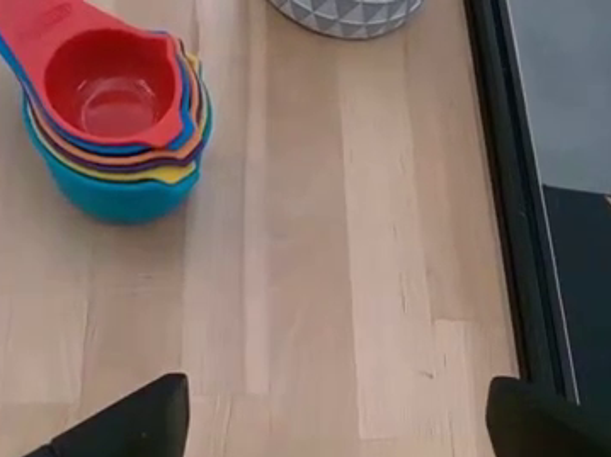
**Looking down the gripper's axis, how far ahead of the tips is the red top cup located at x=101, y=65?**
17.8 cm

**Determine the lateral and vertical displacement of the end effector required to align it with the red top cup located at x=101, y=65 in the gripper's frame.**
left 9.6 cm and up 7.0 cm

